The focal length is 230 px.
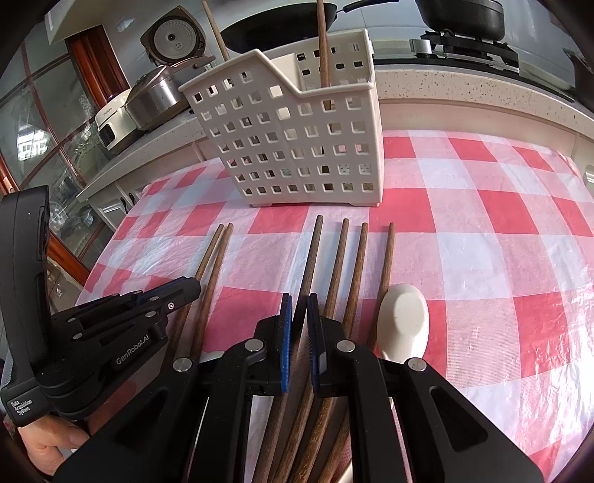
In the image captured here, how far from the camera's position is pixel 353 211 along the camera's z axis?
19.7 centimetres

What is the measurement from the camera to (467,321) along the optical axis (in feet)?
0.35

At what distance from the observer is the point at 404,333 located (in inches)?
4.00

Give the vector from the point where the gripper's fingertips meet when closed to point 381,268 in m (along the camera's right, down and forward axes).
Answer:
(0.057, -0.021, 0.024)

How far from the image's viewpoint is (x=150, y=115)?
1.702 feet

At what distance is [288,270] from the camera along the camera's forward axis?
0.18 m

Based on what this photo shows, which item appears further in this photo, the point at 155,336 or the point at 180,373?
the point at 155,336

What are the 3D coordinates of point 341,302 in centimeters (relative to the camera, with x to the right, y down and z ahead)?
(2.8, 3.7, 14.6)

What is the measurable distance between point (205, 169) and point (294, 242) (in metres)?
0.28

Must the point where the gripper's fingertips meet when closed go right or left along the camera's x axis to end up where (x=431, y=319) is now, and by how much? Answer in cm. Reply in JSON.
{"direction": "right", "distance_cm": 8.1}

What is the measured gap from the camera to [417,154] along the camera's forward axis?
0.749 ft

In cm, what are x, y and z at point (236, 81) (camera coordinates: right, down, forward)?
(-4.5, -11.8, 13.1)

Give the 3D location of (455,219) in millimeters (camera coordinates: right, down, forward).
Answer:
(131, -22, 158)

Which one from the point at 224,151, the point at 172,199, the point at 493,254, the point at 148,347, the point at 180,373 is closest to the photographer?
the point at 180,373

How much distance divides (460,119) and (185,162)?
500 millimetres

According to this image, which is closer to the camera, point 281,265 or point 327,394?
point 327,394

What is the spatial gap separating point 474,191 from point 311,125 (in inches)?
6.53

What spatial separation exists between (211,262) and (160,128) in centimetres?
55.4

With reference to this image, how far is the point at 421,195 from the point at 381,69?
174 millimetres

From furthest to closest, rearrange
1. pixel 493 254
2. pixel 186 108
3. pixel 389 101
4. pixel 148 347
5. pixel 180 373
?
pixel 186 108
pixel 389 101
pixel 493 254
pixel 148 347
pixel 180 373

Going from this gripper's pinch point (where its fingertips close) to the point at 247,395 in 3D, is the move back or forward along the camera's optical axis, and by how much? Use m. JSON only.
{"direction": "back", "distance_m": 0.071}

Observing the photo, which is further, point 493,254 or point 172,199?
point 172,199

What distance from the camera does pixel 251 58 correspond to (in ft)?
0.37

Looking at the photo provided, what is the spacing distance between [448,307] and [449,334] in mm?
18

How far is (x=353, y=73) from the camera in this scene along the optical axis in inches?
6.36

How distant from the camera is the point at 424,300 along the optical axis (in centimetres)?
12.1

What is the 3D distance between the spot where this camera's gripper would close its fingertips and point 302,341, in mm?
23
